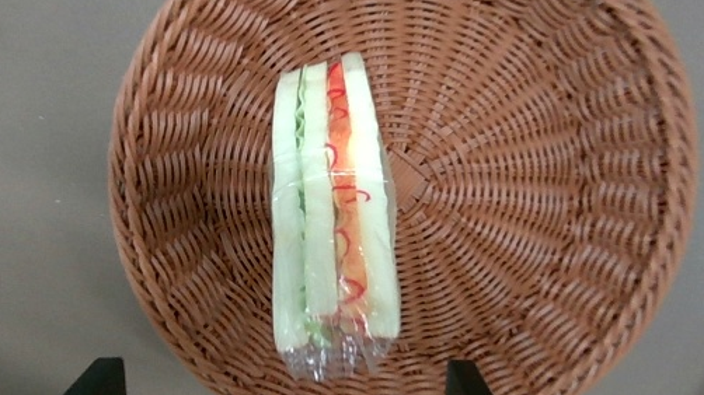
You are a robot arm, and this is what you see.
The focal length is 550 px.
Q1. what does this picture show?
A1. it shows a wrapped sandwich in a round brown wicker basket on a grey surface, with dark gripper tips at the bottom edge.

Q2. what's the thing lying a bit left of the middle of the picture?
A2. it's a sandwich in clear plastic wrap.

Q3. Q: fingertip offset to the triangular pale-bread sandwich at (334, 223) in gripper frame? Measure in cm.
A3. right 1.4, up 2.9 and forward 7.1

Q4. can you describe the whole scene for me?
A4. a plastic-wrapped sandwich with white bread is lying in a round brown woven basket. the filling shows a strip of green and an orange layer with red squiggles. the basket sits on a plain grey surface, and two dark gripper tips poke in at the bottom edge.

